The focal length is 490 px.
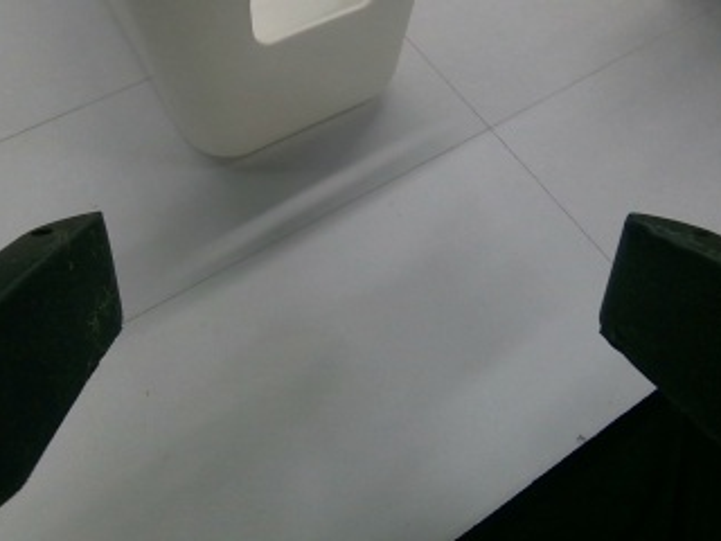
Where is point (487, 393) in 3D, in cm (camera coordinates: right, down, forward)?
(4.0, 3.9, 15.7)

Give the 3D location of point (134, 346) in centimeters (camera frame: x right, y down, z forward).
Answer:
(-7.3, 2.4, 15.3)

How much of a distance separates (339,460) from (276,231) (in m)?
0.08

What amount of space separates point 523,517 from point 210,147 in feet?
0.51

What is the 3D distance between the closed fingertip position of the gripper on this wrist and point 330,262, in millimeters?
63

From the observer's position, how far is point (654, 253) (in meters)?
0.08

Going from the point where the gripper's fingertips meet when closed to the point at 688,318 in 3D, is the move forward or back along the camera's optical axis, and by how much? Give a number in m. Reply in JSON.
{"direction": "back", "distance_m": 0.035}

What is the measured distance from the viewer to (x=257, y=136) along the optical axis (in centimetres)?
17.4

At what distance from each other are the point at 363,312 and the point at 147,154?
0.339 feet

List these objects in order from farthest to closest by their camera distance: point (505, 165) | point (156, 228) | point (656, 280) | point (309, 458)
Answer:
point (505, 165)
point (156, 228)
point (309, 458)
point (656, 280)

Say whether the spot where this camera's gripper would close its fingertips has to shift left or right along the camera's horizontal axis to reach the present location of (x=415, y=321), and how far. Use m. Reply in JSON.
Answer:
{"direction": "right", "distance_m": 0.020}

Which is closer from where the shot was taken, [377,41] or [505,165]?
[377,41]

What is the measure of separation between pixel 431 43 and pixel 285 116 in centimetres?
8.5

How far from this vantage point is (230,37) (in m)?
0.13

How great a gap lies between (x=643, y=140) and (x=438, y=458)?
0.15m

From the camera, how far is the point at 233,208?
0.578 ft

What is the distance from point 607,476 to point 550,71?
16.0 centimetres

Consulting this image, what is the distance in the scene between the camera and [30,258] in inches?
2.63

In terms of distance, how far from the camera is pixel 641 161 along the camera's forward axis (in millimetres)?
198

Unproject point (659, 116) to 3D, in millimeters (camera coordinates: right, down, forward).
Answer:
(122, -63, 208)

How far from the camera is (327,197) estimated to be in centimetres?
18.1

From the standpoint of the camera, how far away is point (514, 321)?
0.17 meters

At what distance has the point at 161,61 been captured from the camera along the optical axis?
0.14 m

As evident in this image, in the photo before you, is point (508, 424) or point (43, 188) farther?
point (43, 188)

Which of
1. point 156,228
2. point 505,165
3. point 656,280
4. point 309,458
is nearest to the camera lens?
point 656,280

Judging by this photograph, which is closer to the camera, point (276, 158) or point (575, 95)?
point (276, 158)

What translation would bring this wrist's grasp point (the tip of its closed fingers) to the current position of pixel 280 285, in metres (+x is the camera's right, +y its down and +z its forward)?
(-0.025, 0.010, 0.058)
